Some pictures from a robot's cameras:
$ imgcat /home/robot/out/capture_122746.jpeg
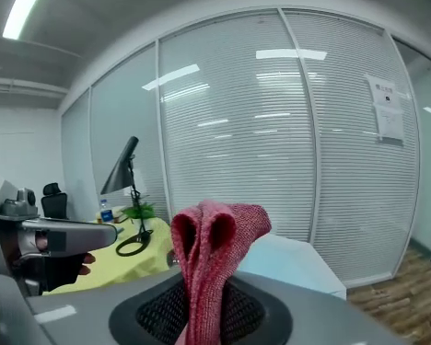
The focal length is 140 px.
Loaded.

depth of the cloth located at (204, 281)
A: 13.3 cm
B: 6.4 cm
B: 6.4 cm
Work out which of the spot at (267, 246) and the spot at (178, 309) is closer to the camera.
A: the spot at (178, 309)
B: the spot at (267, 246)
A: the spot at (178, 309)
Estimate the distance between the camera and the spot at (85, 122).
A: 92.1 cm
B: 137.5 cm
B: 137.5 cm
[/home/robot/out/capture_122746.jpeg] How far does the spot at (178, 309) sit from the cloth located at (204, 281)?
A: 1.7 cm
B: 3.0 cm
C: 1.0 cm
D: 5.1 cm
B: 3.0 cm
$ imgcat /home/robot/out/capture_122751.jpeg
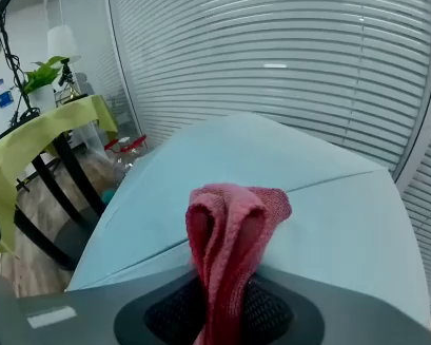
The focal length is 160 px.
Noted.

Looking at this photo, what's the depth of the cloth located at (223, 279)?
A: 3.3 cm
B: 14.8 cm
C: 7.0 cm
C: 7.0 cm
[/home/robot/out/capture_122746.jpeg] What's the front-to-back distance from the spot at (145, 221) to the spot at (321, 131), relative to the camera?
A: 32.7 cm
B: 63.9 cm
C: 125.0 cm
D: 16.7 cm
D: 16.7 cm
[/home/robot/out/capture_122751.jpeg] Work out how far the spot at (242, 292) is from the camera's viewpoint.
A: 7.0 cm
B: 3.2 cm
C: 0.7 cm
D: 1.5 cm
A: 7.0 cm
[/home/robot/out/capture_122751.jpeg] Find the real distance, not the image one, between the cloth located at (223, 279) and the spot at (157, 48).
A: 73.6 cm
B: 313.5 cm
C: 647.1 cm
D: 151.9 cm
A: 73.6 cm
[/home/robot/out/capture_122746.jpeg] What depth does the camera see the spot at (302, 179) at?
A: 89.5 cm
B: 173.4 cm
A: 89.5 cm
